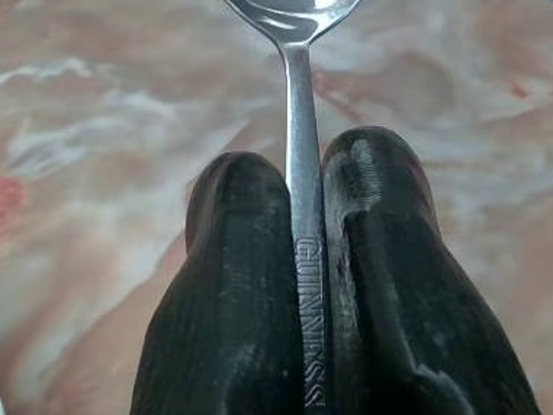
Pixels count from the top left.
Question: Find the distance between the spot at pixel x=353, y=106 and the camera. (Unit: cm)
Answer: 28.2cm.

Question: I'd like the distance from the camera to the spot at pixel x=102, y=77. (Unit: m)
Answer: 0.298m.

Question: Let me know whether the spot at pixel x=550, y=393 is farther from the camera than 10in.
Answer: No.

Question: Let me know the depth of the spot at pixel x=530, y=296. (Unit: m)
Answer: 0.203m.

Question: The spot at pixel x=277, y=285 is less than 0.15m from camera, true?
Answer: Yes.

